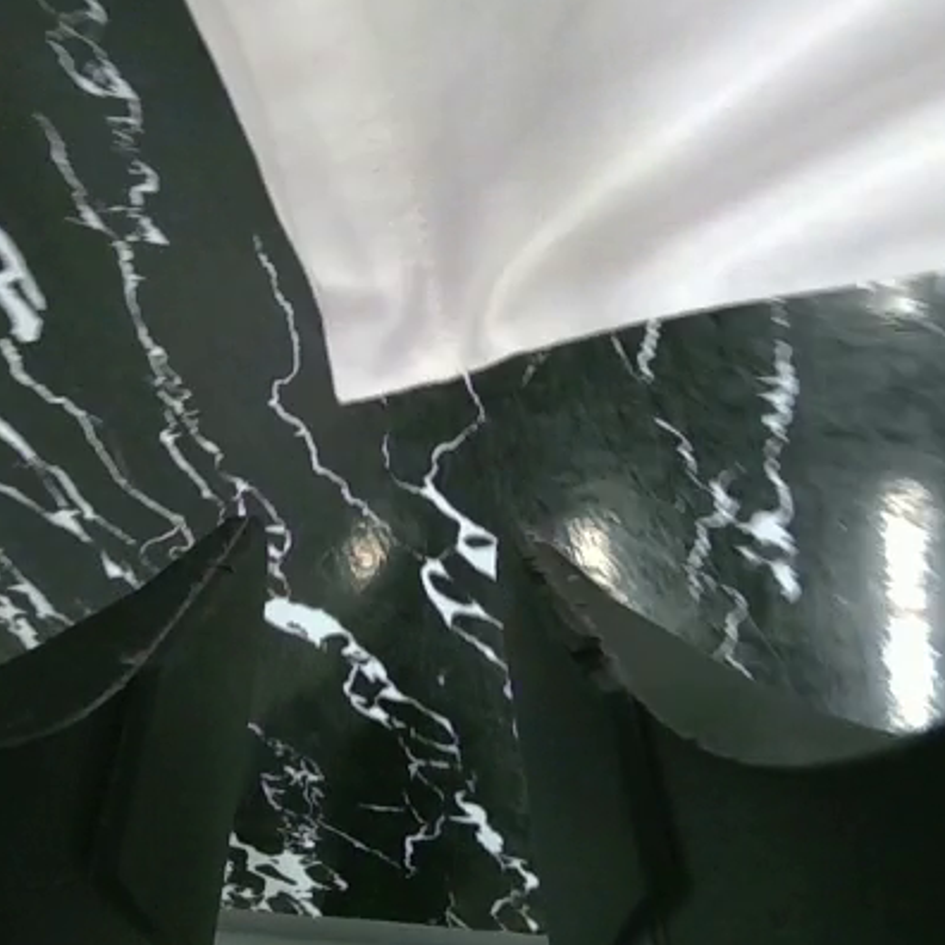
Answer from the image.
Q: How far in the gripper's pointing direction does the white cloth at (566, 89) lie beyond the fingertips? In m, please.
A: 0.064
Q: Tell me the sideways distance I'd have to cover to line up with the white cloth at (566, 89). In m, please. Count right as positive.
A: 0.031
